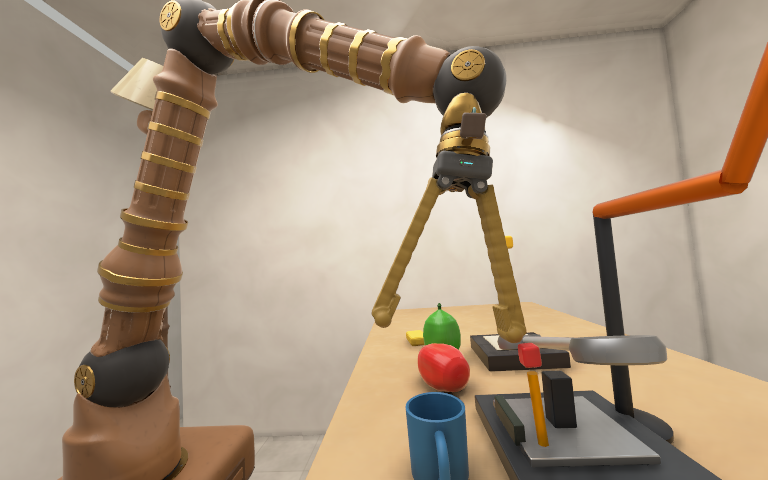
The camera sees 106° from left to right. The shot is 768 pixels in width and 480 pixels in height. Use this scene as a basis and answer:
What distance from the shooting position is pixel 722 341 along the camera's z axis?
1.731 metres

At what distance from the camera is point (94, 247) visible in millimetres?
1727

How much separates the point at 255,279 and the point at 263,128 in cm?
107.3

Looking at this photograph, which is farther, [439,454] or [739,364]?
[739,364]

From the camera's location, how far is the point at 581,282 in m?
1.894

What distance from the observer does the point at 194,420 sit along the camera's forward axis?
6.554 feet

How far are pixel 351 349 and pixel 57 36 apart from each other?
2.458 m

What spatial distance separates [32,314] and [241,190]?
3.907ft

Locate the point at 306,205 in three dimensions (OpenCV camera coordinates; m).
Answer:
(-0.540, -0.240, 2.041)

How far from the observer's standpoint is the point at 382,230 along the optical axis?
1996 millimetres

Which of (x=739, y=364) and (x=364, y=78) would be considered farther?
(x=739, y=364)

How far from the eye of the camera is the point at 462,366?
1.857 ft

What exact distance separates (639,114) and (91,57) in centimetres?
348.8

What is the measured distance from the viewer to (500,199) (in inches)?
77.13

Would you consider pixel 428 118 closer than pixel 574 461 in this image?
No

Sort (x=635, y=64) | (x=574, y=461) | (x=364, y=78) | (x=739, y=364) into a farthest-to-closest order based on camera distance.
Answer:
1. (x=635, y=64)
2. (x=739, y=364)
3. (x=364, y=78)
4. (x=574, y=461)

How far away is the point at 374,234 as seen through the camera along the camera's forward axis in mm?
1998

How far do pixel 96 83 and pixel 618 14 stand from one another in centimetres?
326.5

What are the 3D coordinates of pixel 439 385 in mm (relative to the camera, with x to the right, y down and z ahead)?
(108, 282, 568)

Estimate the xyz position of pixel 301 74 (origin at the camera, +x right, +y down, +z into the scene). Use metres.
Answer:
(-0.592, -1.187, 2.102)

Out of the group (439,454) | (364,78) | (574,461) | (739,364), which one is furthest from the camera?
(739,364)

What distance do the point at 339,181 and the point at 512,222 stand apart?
1.201 metres

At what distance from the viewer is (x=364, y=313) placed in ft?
6.462
